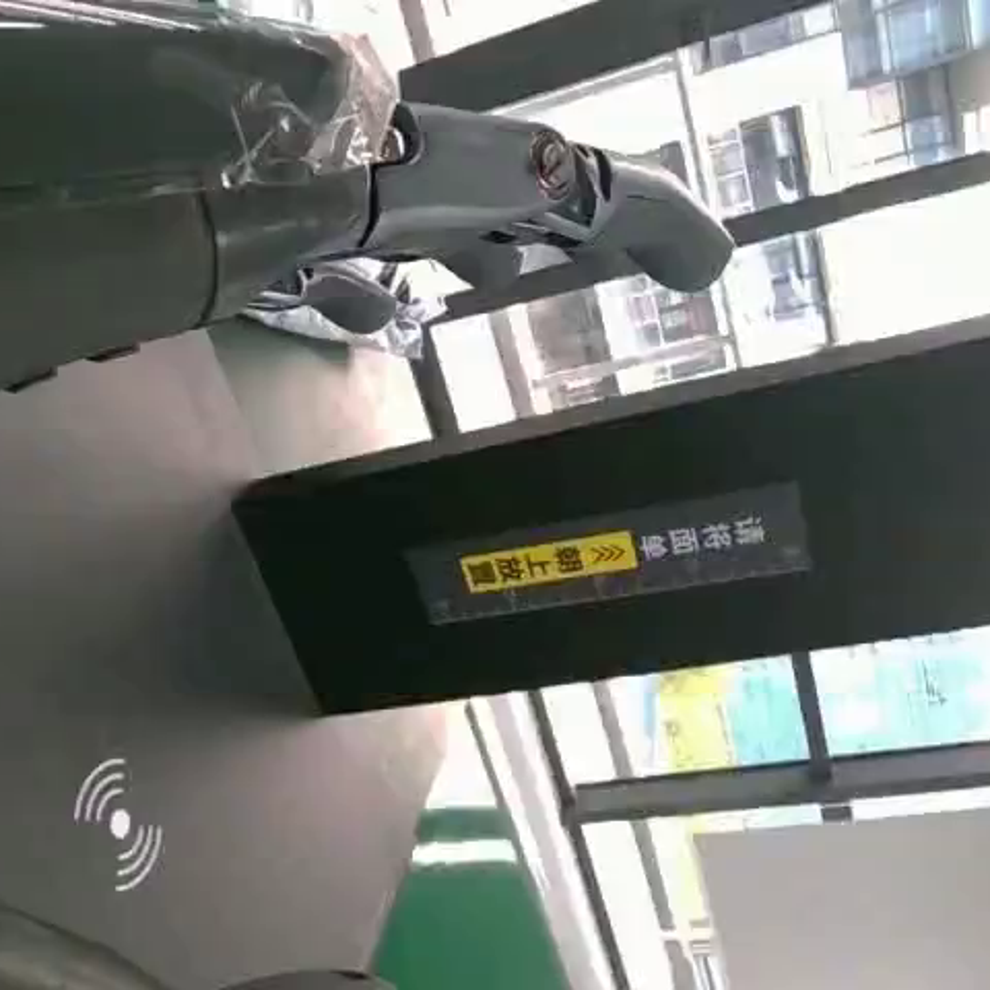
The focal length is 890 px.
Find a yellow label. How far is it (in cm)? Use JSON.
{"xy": [590, 555], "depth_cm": 47.2}
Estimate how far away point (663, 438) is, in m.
0.439
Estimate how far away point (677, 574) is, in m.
0.464
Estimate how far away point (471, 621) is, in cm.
50.4
